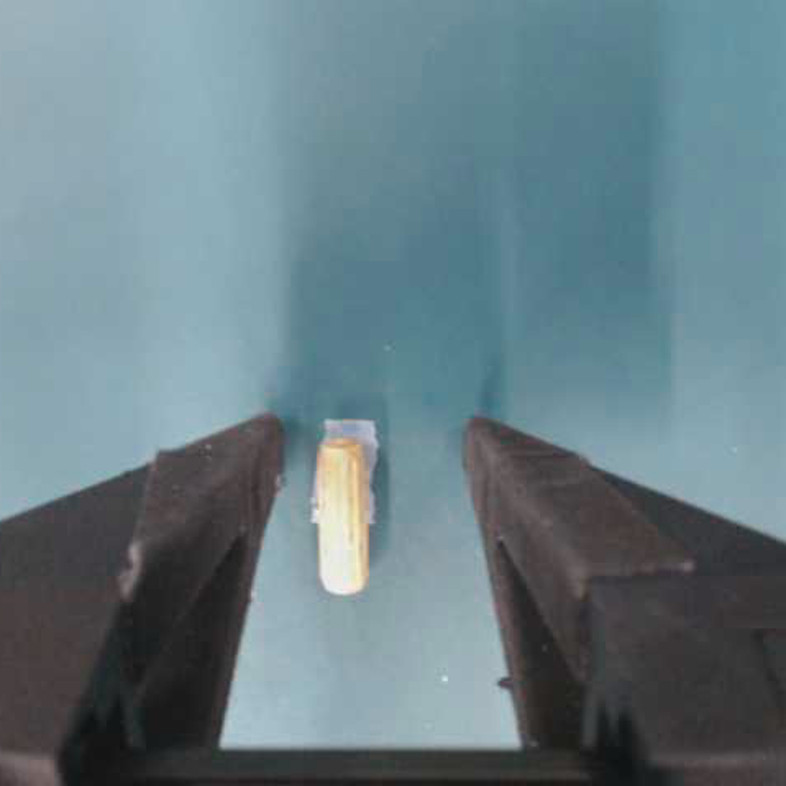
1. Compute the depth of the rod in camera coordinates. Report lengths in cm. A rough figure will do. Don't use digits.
eighteen centimetres
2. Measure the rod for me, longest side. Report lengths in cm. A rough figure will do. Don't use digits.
three centimetres
